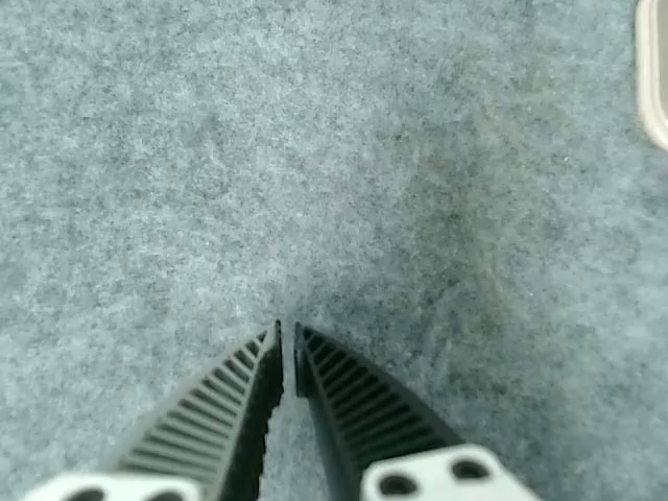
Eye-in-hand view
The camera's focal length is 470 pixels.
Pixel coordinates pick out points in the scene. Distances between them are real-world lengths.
The vector from the spot at pixel x=32, y=407 to the spot at pixel x=568, y=72 has a length of 21.1 centimeters.
The scene depth at the spot at pixel x=32, y=407 is 15.1 centimeters.
The depth of the spot at pixel x=568, y=356 is 15.8 centimeters.
The distance from the spot at pixel x=18, y=214 to the spot at pixel x=93, y=265 is 2.8 centimeters.
